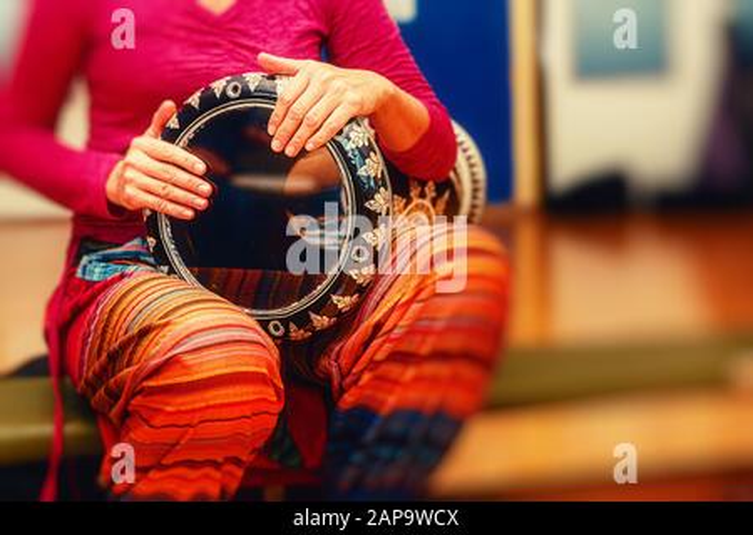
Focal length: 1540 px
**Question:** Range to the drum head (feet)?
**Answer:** From the lens, the drum head is about 5.2 ft away.

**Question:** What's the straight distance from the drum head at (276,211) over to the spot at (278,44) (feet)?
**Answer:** The distance of the drum head at (276,211) from the spot at (278,44) is about 0.6 ft.

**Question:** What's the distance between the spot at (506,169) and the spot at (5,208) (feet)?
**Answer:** The distance of the spot at (506,169) from the spot at (5,208) is about 1.8 ft.

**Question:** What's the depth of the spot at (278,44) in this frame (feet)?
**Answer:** The spot at (278,44) appears at a camera distance of 5.1 ft.

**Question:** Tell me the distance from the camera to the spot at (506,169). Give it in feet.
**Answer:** Measured from the camera, the spot at (506,169) is 5.6 ft away.

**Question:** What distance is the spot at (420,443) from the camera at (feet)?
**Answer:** Seen from the camera, the spot at (420,443) lies at a depth of 5.3 ft.

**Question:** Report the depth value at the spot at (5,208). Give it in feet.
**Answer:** The image puts the spot at (5,208) at a depth of 5.3 ft.

